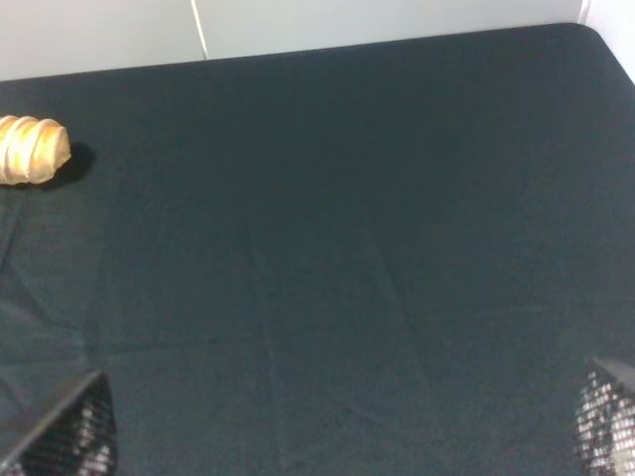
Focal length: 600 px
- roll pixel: (32,149)
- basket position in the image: No basket visible
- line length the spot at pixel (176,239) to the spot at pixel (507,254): 10.0in
